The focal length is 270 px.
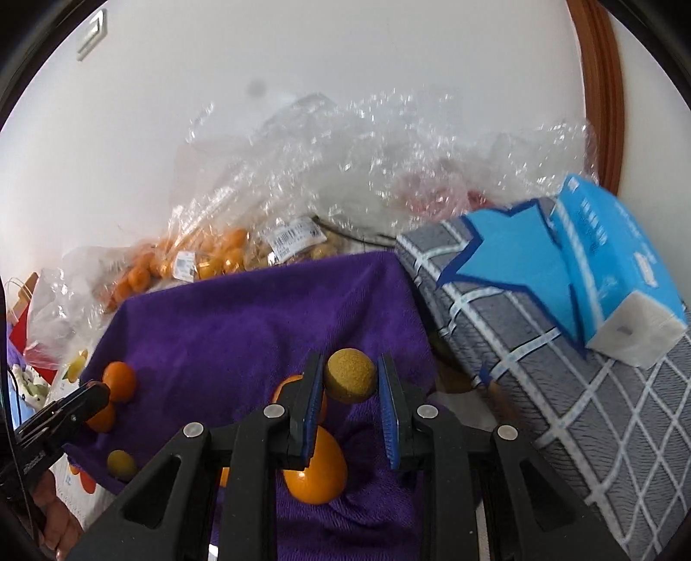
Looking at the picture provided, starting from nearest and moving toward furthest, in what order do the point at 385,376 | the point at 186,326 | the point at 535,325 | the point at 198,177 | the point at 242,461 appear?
1. the point at 242,461
2. the point at 385,376
3. the point at 535,325
4. the point at 186,326
5. the point at 198,177

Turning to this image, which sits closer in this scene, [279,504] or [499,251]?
[279,504]

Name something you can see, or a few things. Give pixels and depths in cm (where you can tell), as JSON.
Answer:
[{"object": "rough brown round fruit", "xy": [350, 376], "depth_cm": 10.4}, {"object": "blue tissue pack", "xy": [622, 276]}, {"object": "folded grey checked cloth", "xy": [540, 389], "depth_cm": 9.5}]

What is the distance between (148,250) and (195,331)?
24.2 cm

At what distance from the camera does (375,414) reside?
0.138 m

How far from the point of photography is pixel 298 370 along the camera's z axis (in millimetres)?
173

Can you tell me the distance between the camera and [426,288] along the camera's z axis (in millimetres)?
168

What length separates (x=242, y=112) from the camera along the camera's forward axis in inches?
10.64

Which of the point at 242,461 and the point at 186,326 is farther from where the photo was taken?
the point at 186,326

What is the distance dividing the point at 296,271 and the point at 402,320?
102 millimetres

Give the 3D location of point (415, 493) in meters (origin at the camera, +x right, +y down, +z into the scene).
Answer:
(0.031, 0.095, 0.097)

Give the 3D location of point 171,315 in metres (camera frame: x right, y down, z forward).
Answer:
(-0.193, 0.024, 0.240)

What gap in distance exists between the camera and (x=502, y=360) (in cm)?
11.1

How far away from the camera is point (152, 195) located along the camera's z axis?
0.329 meters

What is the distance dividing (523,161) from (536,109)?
0.105 m

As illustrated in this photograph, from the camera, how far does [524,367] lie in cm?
10.4

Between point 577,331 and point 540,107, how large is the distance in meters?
0.349

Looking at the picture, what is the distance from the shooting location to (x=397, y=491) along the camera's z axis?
10.3 centimetres
